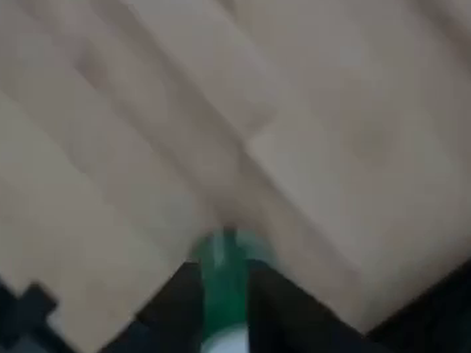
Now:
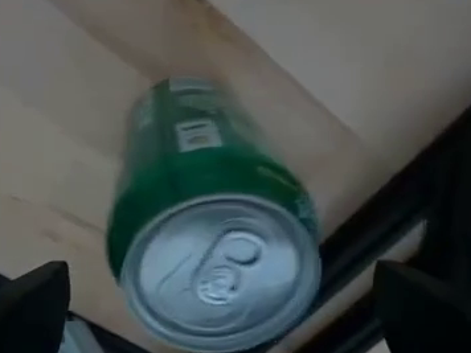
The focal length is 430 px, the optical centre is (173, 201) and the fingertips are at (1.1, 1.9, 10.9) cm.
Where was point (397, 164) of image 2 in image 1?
[393, 305]
